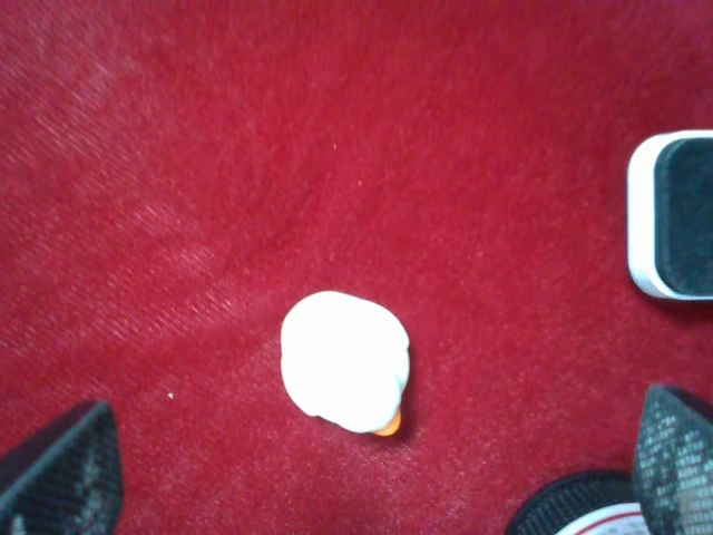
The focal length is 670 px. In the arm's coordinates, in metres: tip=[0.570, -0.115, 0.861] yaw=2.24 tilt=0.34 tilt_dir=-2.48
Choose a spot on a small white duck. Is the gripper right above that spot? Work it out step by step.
Small white duck: pixel (343, 376)
Spot straight below the gripper: (368, 344)
Error right in the picture ≈ -0.007 m
Error up in the picture ≈ -0.009 m
Picture right, in the arm's axes = (cos(yaw), sin(yaw)) = (cos(2.24), sin(2.24)) = (-0.620, 0.784)
Picture up, in the arm's axes = (-sin(yaw), cos(yaw)) = (-0.784, -0.620)
Move = error right × picture right + error up × picture up = -0.007 × (-0.620, 0.784) + (-0.009) × (-0.784, -0.620) = (0.011, 0.000) m
New position = tip + move = (0.570, -0.115) + (0.011, 0.000) = (0.581, -0.115) m
Length of the move = √(0.011² + 0.000²) = 0.011 m
Lined up (within 0.02 m)? 0.011 < 0.02, so yes
